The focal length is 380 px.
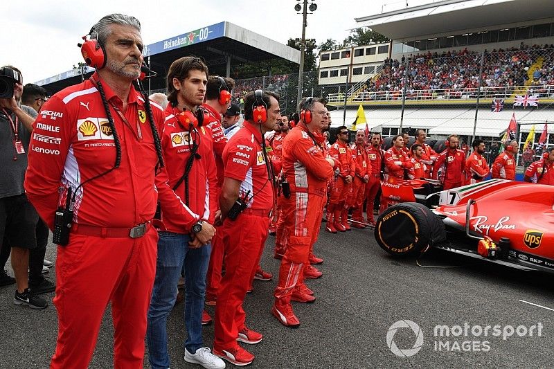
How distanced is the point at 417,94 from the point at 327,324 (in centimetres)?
1875

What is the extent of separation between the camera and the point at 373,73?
28.8m

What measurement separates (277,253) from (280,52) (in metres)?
22.5

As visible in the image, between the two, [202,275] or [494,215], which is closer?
[202,275]

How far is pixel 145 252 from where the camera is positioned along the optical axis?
1.77 m

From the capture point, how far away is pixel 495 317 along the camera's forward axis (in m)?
3.57

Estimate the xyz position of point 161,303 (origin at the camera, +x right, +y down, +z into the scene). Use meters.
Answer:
(-0.65, 0.67, 2.16)

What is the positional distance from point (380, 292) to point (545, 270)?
5.68 ft

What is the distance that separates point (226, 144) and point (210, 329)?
1526mm

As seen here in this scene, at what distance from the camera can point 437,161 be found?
959cm

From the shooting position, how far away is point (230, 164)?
269 cm

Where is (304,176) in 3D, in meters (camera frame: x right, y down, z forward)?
(0.24, -0.07, 3.42)

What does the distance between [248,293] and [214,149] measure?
1542 millimetres

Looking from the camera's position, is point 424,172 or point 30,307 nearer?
point 30,307

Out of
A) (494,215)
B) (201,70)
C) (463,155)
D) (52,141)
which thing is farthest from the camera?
(463,155)

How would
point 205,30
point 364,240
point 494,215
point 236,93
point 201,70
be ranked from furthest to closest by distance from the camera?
point 205,30 → point 236,93 → point 364,240 → point 494,215 → point 201,70

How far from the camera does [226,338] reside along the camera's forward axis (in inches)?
104

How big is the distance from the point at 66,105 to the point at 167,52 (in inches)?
1128

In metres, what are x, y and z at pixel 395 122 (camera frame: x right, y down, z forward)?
(5.78, -3.05, 18.77)

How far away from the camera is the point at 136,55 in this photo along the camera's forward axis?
1.73 m

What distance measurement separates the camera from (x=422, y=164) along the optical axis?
9508 millimetres

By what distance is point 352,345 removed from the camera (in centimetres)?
295

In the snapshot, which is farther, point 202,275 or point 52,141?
point 202,275
